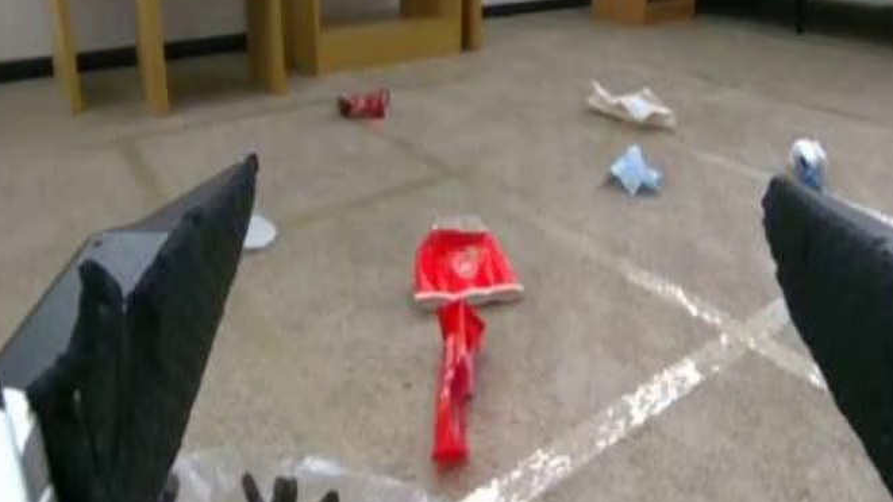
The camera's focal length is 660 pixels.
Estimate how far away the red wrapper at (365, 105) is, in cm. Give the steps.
True size ≈ 13.1 cm
Opposite edges: (340, 109), (389, 102)
Size in pixels = √((389 - 340)² + (109 - 102)²) = 49 px
Distance from the camera = focal length · true size / size in pixels = 660 · 13.1 / 49 = 176.4 cm
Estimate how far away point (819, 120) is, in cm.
177.2
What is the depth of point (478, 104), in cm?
186.7
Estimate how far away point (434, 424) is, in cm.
75.0
